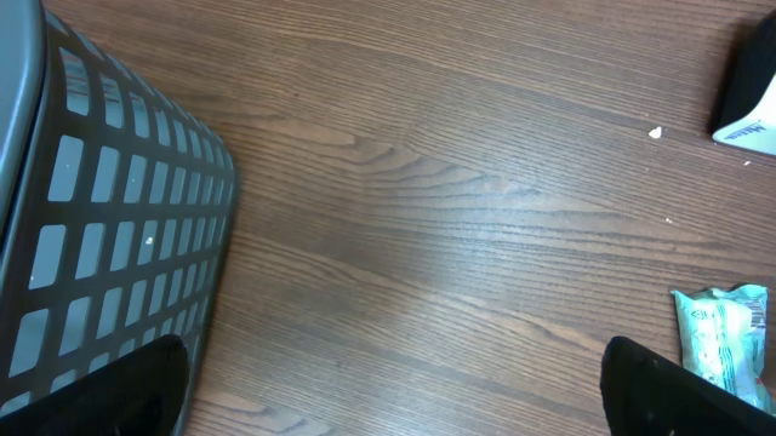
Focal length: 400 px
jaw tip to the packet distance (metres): 0.409
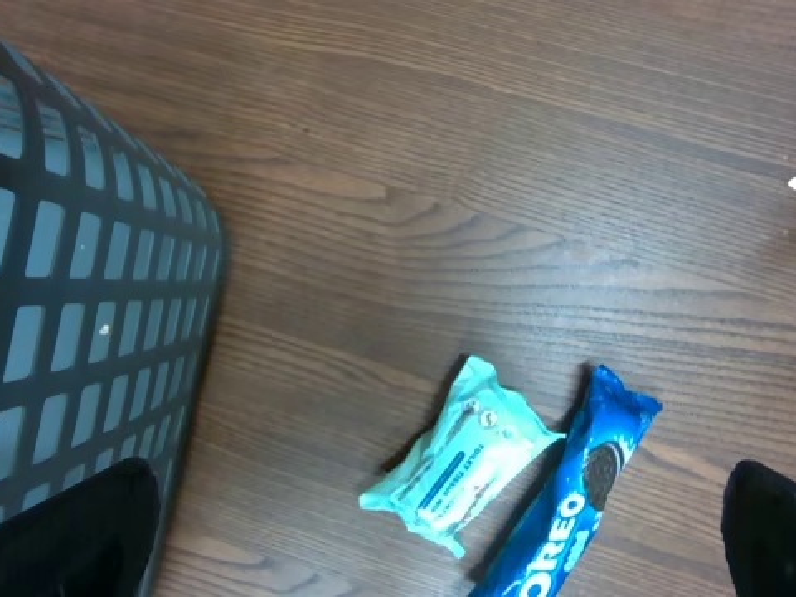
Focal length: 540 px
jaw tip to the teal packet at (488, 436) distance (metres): 0.270
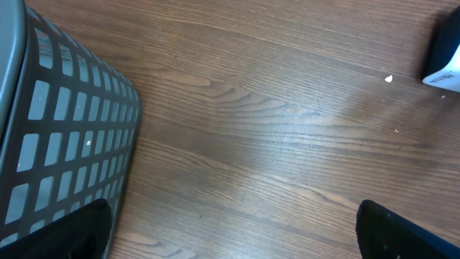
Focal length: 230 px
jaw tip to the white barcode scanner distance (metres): 0.397
